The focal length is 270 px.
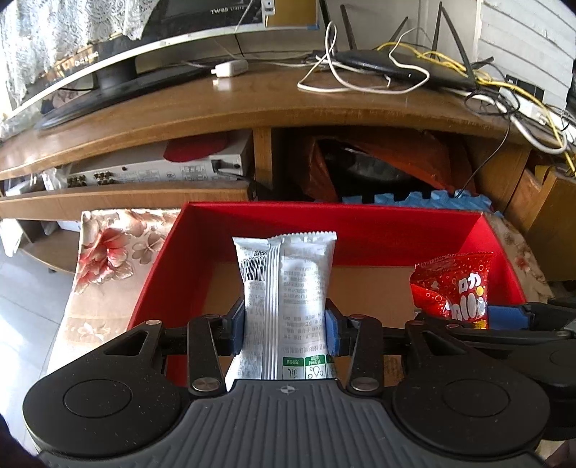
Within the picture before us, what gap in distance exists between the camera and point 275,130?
11.33 inches

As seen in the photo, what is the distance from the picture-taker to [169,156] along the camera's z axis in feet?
1.017

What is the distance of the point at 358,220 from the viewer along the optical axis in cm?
22.6

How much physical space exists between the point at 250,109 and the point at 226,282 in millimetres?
166

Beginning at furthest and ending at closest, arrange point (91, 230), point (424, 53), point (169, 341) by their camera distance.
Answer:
1. point (424, 53)
2. point (91, 230)
3. point (169, 341)

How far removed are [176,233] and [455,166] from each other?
1.579 ft

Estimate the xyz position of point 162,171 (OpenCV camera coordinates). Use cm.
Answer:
(-16.0, -9.2, 31.2)

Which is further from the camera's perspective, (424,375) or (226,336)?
(226,336)

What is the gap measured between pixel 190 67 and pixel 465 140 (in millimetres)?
583

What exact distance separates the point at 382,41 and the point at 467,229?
51.3 cm

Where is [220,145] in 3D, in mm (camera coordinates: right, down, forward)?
(-83, -121, 314)

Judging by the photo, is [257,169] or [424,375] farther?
[257,169]

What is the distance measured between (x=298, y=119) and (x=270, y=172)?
8.9 centimetres

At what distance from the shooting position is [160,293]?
6.98 inches

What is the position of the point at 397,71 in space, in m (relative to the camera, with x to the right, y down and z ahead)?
(0.159, -0.247, 0.308)

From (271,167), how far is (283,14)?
0.274 m

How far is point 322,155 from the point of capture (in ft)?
1.111

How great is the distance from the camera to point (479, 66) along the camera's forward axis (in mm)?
349

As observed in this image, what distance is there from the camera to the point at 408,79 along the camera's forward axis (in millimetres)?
310

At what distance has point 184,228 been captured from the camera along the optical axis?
0.716 ft

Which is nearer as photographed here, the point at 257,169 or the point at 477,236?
the point at 477,236

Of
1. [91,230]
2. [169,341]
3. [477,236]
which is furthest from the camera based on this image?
[91,230]

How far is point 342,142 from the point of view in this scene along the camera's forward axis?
34.6 centimetres
